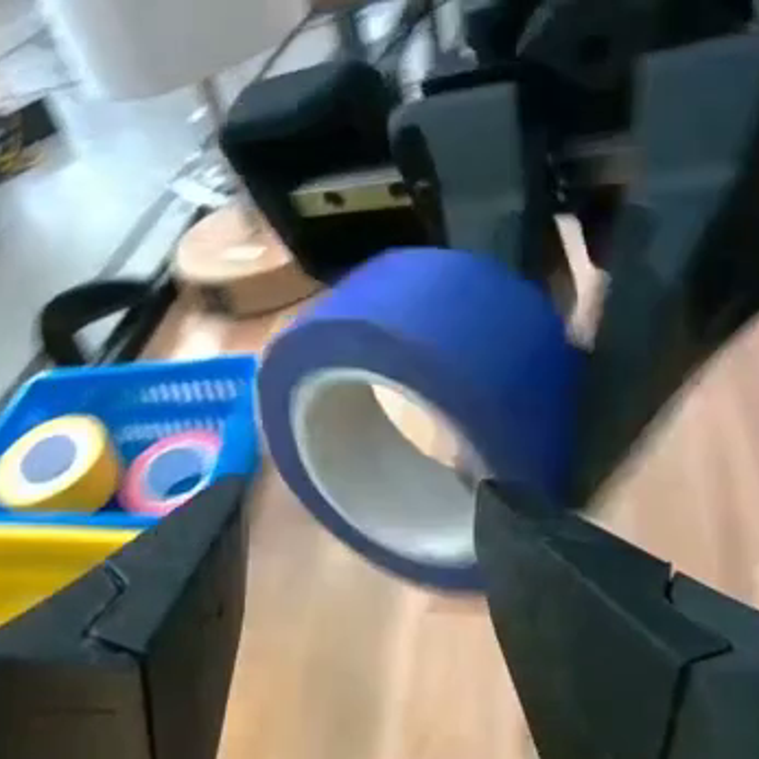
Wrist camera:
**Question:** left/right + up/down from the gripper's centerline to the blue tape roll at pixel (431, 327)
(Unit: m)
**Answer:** 0.010 right and 0.029 up

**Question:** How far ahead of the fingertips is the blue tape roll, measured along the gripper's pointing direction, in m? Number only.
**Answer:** 0.010

